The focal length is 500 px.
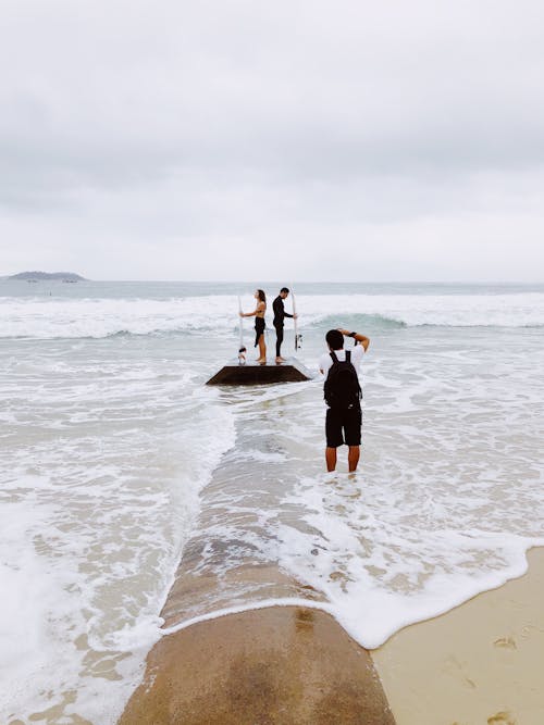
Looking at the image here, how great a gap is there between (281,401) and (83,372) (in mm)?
6298

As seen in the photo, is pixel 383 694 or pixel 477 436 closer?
pixel 383 694

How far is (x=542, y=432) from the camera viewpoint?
288 inches

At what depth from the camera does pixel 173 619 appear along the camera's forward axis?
120 inches

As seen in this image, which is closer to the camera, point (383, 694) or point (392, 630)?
point (383, 694)

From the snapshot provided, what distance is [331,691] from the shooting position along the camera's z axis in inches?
90.4

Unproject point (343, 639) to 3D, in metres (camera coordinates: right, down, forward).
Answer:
(0.39, 1.53, 2.78)

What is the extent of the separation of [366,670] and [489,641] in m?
0.81

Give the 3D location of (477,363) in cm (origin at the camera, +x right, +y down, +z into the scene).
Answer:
(596, 3, 1459)

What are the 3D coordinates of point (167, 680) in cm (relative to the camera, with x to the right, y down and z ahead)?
(-51, 156, 245)

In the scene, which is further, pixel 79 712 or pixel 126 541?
pixel 126 541

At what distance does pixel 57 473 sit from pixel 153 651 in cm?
350

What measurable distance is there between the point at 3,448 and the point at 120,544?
137 inches

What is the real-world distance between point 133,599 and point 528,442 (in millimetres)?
5617

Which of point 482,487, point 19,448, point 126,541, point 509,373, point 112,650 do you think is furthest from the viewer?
point 509,373

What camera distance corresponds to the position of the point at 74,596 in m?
3.42

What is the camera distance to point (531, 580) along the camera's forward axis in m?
3.47

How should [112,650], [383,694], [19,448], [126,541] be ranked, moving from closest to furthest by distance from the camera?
[383,694], [112,650], [126,541], [19,448]

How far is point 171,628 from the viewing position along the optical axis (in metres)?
2.95

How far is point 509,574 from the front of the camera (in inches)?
140

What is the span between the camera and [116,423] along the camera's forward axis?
316 inches

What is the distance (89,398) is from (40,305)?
101ft

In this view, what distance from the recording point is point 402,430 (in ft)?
24.6
